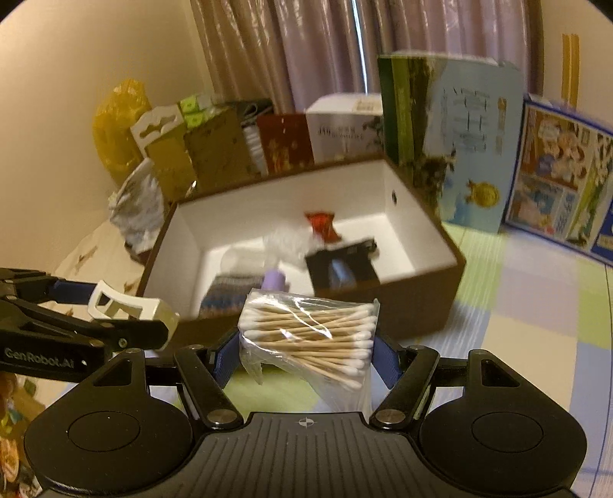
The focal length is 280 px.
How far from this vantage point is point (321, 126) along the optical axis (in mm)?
435

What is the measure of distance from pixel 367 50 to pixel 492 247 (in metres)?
1.09

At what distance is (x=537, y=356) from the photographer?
0.822ft

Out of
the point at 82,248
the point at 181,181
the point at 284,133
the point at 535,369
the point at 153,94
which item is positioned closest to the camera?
the point at 535,369

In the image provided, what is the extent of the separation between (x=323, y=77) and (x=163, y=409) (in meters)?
1.55

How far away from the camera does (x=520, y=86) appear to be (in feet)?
0.74

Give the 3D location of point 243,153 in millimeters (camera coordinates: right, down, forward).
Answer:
(-305, -551, 1318)

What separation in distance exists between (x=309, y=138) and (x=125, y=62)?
1.49m

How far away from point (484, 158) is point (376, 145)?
0.17 m

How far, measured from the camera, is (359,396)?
12.0 centimetres

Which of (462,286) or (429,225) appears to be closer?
(429,225)

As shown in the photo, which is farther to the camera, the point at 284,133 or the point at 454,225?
the point at 284,133

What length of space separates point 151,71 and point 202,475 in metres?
1.91

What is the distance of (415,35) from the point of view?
85.5 cm

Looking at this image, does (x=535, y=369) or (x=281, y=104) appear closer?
(x=535, y=369)

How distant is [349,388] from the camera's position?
0.12 m

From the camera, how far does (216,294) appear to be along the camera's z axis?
387 mm

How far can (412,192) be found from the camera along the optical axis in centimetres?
32.9

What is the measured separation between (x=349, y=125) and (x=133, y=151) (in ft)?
4.09

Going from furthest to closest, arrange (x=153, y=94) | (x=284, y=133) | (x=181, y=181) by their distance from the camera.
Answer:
1. (x=153, y=94)
2. (x=181, y=181)
3. (x=284, y=133)

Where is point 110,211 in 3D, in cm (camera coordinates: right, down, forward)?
(-77.6, -21.5, 93.7)

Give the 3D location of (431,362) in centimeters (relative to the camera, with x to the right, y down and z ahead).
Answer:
(4.1, 3.2, 8.4)

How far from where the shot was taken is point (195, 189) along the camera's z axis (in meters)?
1.09
